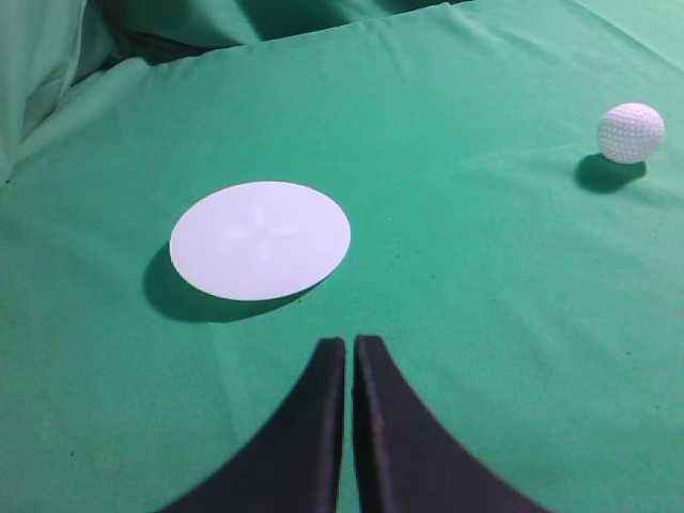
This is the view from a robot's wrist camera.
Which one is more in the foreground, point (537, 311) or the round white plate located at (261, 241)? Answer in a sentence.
Between the round white plate located at (261, 241) and point (537, 311), the nearer to the camera turns out to be point (537, 311).
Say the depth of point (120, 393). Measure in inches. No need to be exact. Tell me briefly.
Along the camera's viewing axis, point (120, 393) is 11 inches out.
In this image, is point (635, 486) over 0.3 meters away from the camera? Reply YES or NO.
NO
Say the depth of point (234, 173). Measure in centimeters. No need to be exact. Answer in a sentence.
From where the picture was taken, point (234, 173) is about 44 centimeters away.
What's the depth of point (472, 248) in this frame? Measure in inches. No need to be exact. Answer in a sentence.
Seen from the camera, point (472, 248) lies at a depth of 13 inches.
